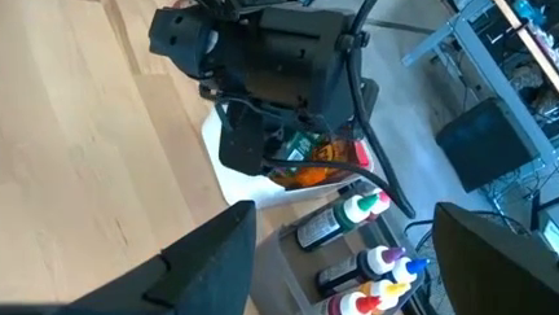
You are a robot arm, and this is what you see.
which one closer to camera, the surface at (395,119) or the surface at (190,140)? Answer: surface at (190,140)
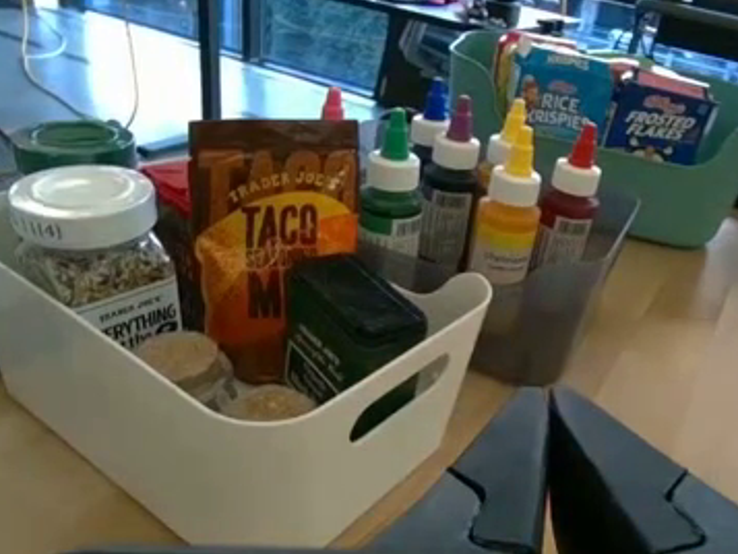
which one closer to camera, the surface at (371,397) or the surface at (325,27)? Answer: surface at (371,397)
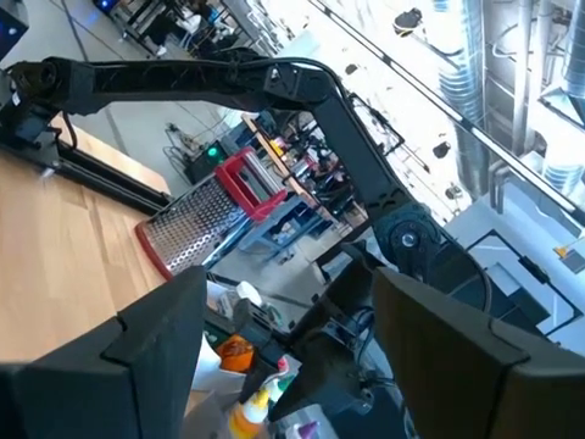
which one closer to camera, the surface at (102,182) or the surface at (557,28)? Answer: surface at (102,182)
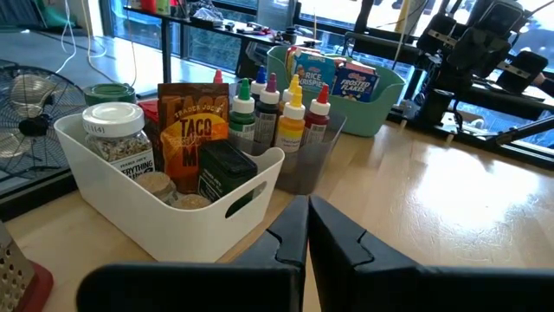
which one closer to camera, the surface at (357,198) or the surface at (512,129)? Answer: surface at (357,198)
